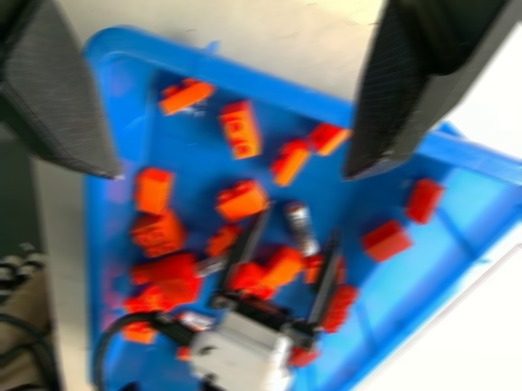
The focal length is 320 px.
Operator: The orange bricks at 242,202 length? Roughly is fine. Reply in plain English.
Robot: The object referred to as the orange bricks at 242,202 is roughly 3 cm long.
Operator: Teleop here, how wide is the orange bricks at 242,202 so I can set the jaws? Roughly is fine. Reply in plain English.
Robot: Measured across, the orange bricks at 242,202 comes to 2 cm.
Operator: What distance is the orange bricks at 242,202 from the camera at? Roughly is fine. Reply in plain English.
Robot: The estimated depth of the orange bricks at 242,202 from the camera is 22 cm.
